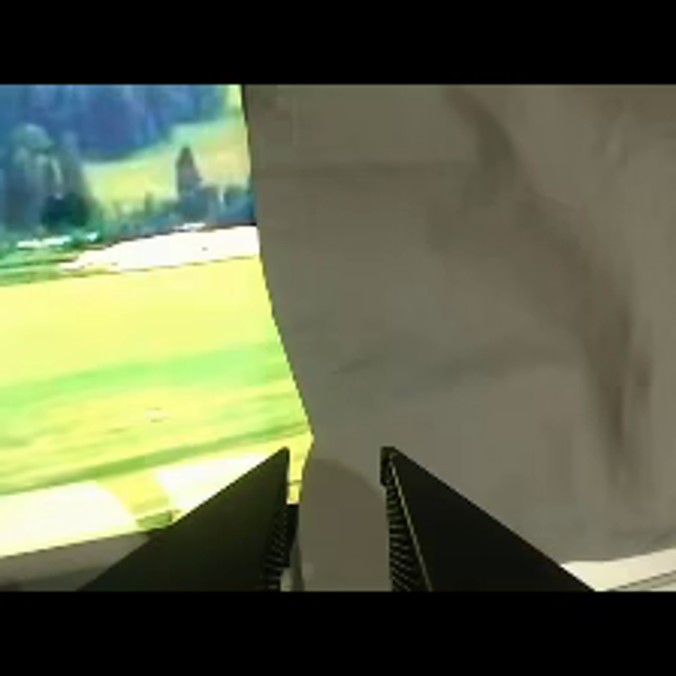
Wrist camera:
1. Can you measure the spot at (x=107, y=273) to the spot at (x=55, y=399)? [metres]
0.058 m.
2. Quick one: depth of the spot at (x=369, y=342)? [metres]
0.341 m.
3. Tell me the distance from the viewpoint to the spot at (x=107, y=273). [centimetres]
30.8 cm.
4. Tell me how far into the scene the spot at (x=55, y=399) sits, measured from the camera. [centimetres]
30.8 cm.
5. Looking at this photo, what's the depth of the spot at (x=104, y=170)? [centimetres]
30.1 cm.
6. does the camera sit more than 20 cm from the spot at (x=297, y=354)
Yes.
